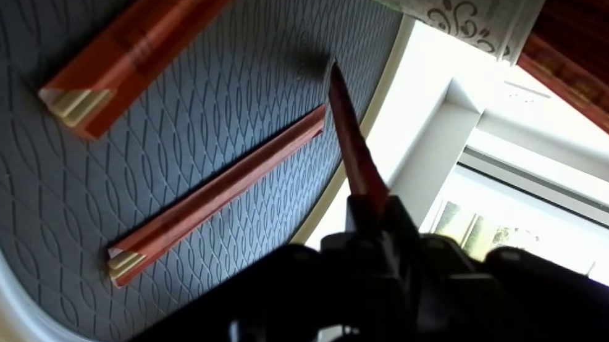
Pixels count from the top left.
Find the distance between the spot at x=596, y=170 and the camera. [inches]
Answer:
44.7 in
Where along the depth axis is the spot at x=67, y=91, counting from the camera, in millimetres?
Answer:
151 mm
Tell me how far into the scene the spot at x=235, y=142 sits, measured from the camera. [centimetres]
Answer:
27.9 cm
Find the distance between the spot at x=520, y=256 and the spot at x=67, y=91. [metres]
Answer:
0.149 m
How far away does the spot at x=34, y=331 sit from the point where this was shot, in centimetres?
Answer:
17.5 cm
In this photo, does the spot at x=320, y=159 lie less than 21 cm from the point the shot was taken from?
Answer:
no
